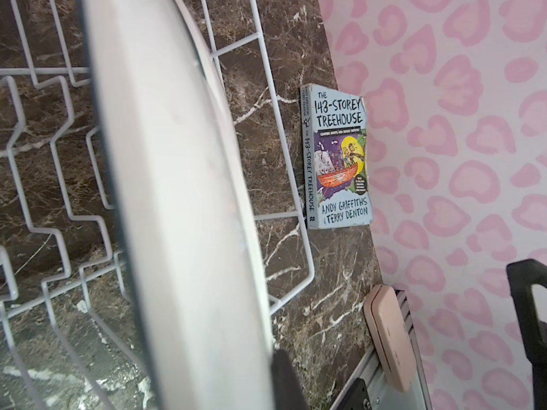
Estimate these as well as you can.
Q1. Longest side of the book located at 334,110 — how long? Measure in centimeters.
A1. 19.6 cm

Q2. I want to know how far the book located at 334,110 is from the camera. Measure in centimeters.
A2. 52.4 cm

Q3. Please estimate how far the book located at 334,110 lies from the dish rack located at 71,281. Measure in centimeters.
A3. 40.7 cm

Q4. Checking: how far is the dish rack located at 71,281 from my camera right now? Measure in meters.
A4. 0.267 m

